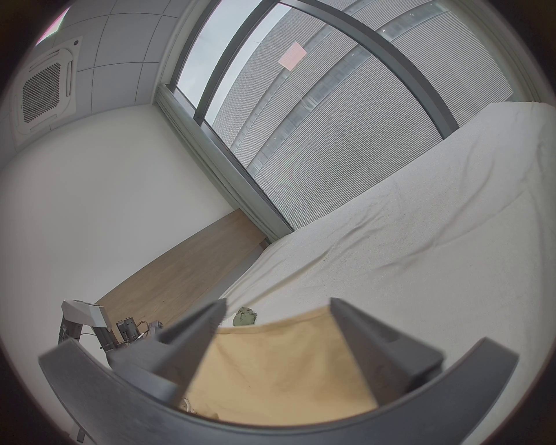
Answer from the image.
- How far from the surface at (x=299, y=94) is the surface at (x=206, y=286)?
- 149.5 centimeters
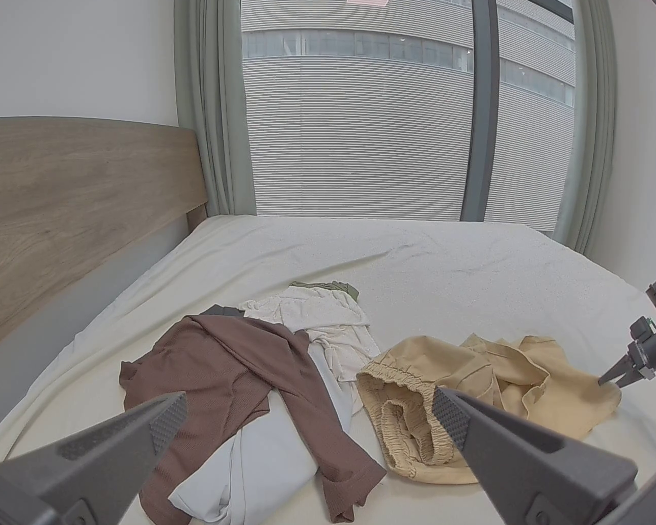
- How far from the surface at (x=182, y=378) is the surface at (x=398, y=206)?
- 149.7 centimeters
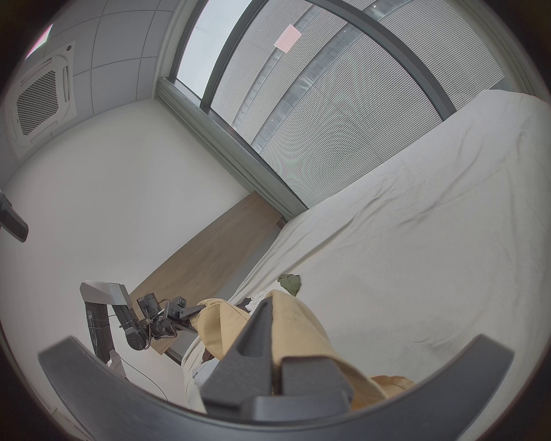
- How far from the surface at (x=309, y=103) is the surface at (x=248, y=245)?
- 121.7 centimeters
